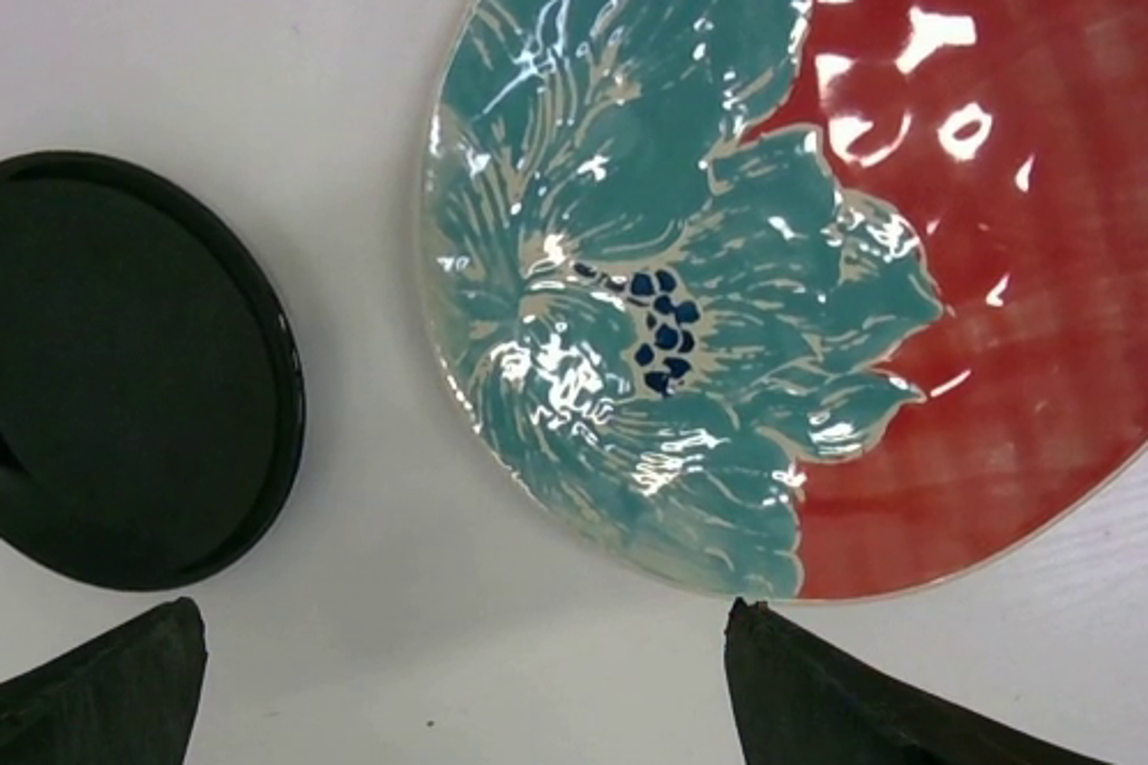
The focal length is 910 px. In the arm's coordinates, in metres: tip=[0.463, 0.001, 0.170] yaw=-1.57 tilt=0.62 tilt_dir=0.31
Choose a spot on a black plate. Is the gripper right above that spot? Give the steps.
Black plate: pixel (102, 372)
Spot straight below the gripper: (575, 447)
Gap right in the picture ≈ -0.164 m
Gap up in the picture ≈ 0.020 m
Picture right, in the arm's axes = (cos(yaw), sin(yaw)) = (cos(-1.57), sin(-1.57)) = (0.001, -1.000)
Picture up, in the arm's axes = (-sin(yaw), cos(yaw)) = (1.000, 0.001)
Move = gap right * picture right + gap up * picture up = -0.164 * (0.001, -1.000) + 0.020 * (1.000, 0.001) = (0.020, 0.164) m
New position = tip + move = (0.463, 0.001) + (0.020, 0.164) = (0.483, 0.165) m
Length of the move = sqrt(0.020^2 + 0.164^2) = 0.165 m
Lined up (within 0.02 m)? 0.165 >= 0.02, so no
